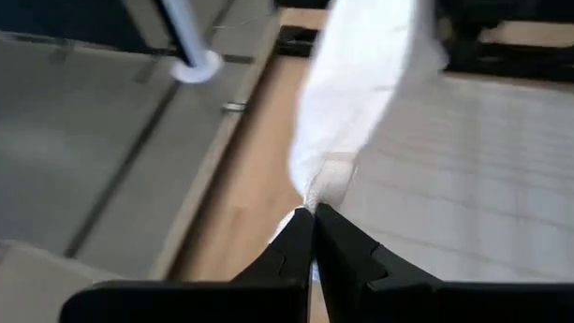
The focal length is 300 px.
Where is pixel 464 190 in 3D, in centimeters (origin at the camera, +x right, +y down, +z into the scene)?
(26.7, 4.4, 44.9)

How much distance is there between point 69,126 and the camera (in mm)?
1843

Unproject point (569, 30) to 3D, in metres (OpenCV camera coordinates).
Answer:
(0.559, -0.259, 0.593)

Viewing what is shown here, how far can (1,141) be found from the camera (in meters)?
1.835

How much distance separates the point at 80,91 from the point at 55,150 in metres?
0.493

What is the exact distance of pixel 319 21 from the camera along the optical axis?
2.326 ft

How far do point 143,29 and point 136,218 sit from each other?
1550 mm

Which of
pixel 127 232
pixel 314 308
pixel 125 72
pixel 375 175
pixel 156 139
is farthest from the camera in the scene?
pixel 125 72

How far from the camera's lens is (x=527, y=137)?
0.485 metres

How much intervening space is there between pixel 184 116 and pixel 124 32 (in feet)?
3.009

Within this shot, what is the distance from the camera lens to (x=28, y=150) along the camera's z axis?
5.800 feet

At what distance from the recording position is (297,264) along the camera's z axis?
0.205ft

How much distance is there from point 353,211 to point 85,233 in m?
1.436

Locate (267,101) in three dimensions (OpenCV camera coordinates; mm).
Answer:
(-39, -117, 598)

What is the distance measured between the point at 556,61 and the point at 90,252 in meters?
1.692

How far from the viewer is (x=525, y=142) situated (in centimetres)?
48.0

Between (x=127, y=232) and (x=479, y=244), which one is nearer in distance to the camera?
(x=479, y=244)

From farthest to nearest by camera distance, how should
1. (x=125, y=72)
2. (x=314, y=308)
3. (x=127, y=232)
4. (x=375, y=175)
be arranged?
1. (x=125, y=72)
2. (x=127, y=232)
3. (x=375, y=175)
4. (x=314, y=308)

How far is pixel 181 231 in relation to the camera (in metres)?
0.458

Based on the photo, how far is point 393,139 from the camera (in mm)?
514

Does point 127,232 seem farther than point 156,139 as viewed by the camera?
No

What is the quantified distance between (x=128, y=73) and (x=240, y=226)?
2.014 m

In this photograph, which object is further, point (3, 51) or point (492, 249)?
point (3, 51)
